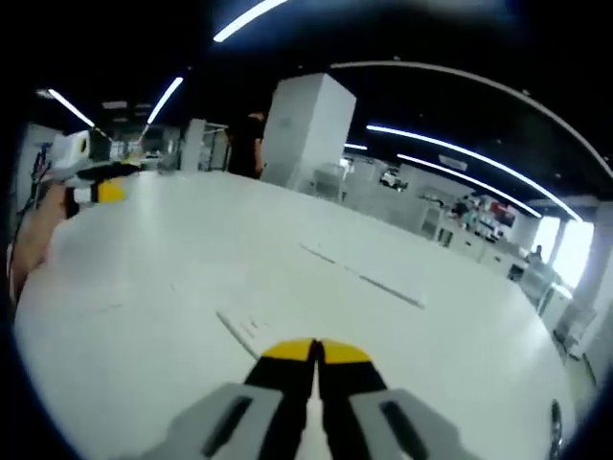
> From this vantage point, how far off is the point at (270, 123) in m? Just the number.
2.839
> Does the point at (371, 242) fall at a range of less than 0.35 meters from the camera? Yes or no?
No
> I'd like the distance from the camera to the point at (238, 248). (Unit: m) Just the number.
0.321
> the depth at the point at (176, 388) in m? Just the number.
0.091
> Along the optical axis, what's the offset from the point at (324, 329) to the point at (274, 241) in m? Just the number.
0.185
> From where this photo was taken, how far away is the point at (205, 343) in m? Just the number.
0.140
